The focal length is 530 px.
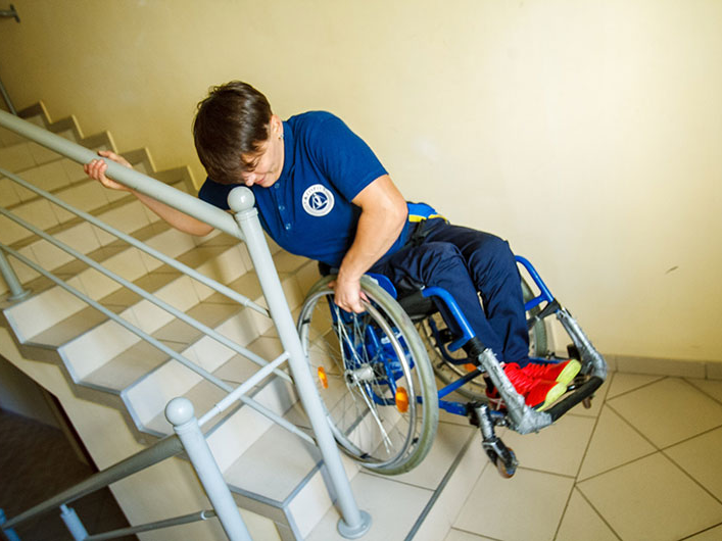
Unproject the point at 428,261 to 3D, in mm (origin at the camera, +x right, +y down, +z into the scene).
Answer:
(183, -24, 1458)

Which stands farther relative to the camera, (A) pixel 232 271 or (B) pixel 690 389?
(A) pixel 232 271

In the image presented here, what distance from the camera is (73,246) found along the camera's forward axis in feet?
8.25

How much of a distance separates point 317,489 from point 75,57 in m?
2.80

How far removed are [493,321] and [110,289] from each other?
1745 mm

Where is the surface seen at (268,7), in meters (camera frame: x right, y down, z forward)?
(-0.39, -1.10, 2.23)

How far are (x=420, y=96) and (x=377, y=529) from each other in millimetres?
1534

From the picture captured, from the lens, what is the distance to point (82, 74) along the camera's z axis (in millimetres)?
3061

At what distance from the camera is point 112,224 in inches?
106

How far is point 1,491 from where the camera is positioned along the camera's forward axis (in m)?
3.45

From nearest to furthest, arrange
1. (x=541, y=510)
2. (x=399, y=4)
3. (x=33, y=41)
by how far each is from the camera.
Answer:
(x=541, y=510)
(x=399, y=4)
(x=33, y=41)

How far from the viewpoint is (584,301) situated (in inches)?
83.9

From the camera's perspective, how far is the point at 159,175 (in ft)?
9.77

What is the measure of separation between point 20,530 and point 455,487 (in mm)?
2717

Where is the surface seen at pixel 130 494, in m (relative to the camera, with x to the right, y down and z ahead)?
(-0.91, 0.88, 2.08)

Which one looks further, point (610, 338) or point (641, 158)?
point (610, 338)

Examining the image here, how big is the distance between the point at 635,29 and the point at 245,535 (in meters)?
1.79

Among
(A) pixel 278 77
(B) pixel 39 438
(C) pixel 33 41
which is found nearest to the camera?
(A) pixel 278 77

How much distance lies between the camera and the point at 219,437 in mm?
1708

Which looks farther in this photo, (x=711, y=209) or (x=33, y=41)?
(x=33, y=41)

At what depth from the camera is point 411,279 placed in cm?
148

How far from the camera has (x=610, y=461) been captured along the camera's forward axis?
5.72 feet

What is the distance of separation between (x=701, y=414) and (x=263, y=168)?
1676 millimetres
